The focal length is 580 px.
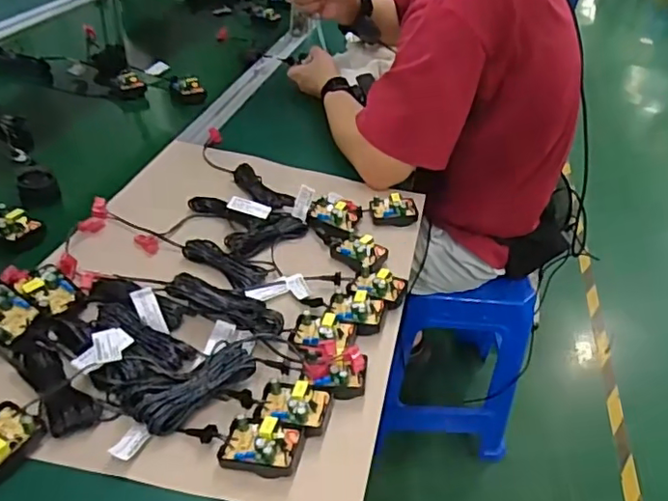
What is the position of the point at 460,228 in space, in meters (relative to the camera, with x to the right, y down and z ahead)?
(0.224, -0.039, 1.001)

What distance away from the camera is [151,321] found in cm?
55.2

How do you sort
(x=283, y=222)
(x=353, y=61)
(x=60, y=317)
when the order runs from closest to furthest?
1. (x=60, y=317)
2. (x=283, y=222)
3. (x=353, y=61)

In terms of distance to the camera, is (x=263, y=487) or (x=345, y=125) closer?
(x=263, y=487)

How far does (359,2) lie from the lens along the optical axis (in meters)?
1.076

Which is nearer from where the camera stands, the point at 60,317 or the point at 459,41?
the point at 60,317

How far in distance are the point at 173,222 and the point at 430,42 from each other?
376mm

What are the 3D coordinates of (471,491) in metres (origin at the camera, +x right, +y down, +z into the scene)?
(0.349, 0.612, 1.424)

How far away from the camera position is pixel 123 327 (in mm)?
536

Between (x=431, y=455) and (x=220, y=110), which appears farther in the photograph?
(x=431, y=455)

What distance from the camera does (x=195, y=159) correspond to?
82.6cm

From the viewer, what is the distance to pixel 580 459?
1.420 metres

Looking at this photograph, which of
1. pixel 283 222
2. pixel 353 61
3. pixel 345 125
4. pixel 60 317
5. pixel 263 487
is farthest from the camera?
pixel 353 61

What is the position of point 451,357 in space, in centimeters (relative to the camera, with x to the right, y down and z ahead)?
(36.1, 32.9, 174.1)

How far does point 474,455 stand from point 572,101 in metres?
0.939

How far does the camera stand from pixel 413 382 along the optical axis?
138.2 cm

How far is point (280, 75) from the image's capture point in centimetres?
111.9

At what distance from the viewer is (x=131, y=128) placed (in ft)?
3.359

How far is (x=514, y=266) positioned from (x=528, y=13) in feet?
1.714

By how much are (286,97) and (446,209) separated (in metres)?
0.355

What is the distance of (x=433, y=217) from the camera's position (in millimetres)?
1002

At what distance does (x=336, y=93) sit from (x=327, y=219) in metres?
0.306

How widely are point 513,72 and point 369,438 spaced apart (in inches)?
21.80
